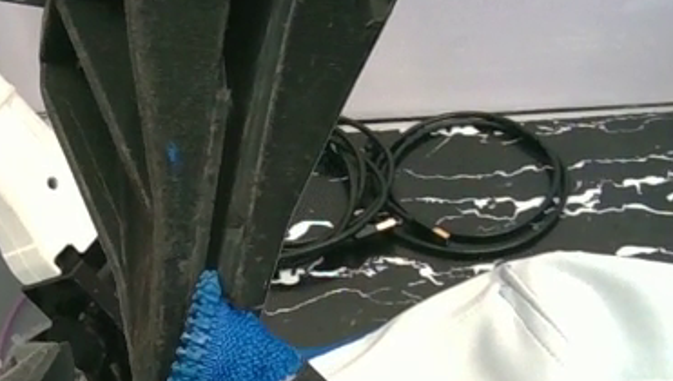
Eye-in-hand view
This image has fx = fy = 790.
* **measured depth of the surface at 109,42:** 14.3 centimetres
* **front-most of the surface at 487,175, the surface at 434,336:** the surface at 434,336
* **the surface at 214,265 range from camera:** 12.9 centimetres
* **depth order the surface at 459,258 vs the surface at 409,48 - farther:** the surface at 409,48
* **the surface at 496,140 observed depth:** 67.5 centimetres
